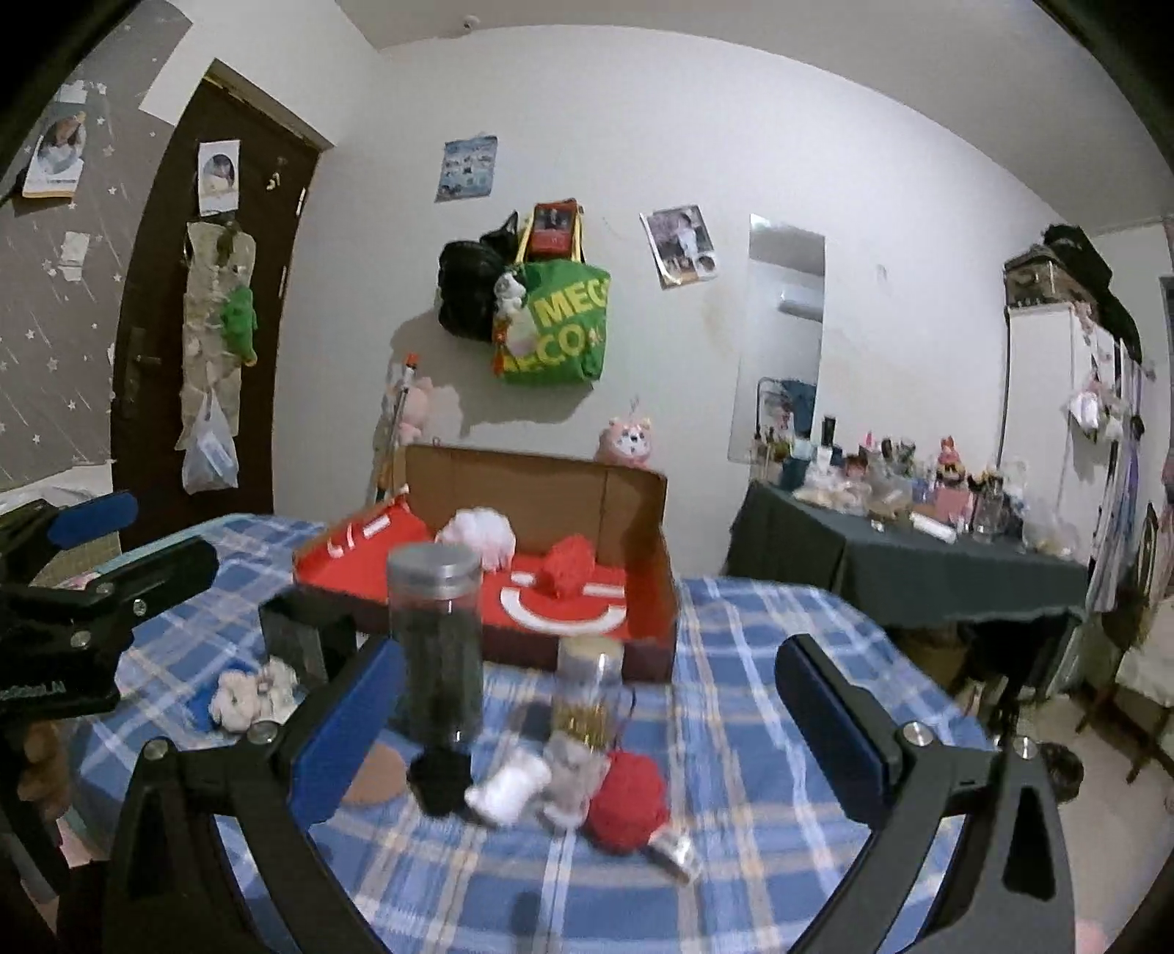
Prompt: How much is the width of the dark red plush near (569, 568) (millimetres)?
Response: 58 mm.

